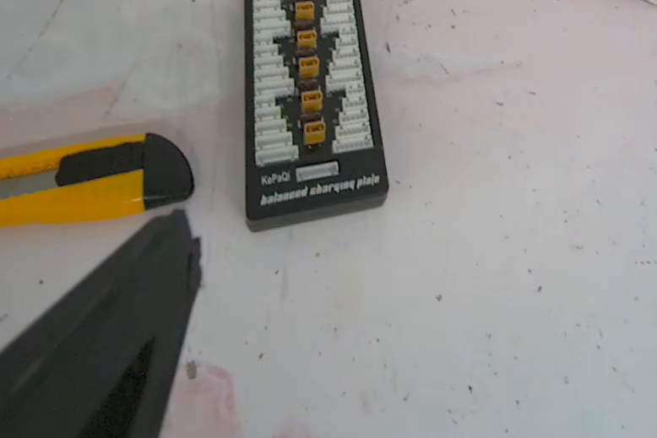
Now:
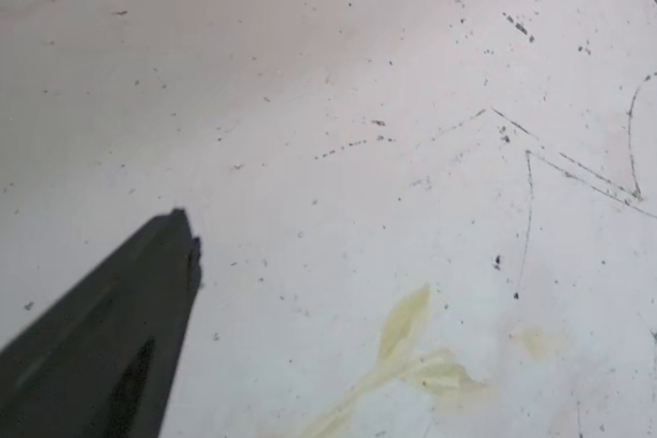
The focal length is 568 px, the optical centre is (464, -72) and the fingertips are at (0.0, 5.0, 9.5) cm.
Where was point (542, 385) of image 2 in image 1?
out of view
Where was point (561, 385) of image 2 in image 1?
out of view
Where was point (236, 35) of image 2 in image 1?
[576, 146]
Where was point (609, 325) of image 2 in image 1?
out of view
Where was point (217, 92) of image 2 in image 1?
[563, 184]
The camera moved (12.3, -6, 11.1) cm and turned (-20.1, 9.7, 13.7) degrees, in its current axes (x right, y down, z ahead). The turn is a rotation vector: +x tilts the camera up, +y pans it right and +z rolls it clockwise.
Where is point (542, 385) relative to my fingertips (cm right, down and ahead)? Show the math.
Match in image 1: out of view, so can't triangulate
Depth ≈ 22.2 cm
Right of the camera ≈ 3.1 cm
Down from the camera ≈ 16.8 cm
Offset = (right, down, depth) − fingertips = (3.1, 16.8, 22.2) − (0.0, 5.0, 9.5) = (3.1, 11.8, 12.7) cm
Between the fingers? no
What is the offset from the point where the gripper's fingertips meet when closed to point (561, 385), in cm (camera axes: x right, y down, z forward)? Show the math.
Match in image 1: out of view, so can't triangulate
Depth ≈ 22.3 cm
Right of the camera ≈ 3.8 cm
Down from the camera ≈ 16.9 cm
Offset = (right, down, depth) − fingertips = (3.8, 16.9, 22.3) − (0.0, 5.0, 9.5) = (3.8, 11.9, 12.8) cm
Between the fingers? no
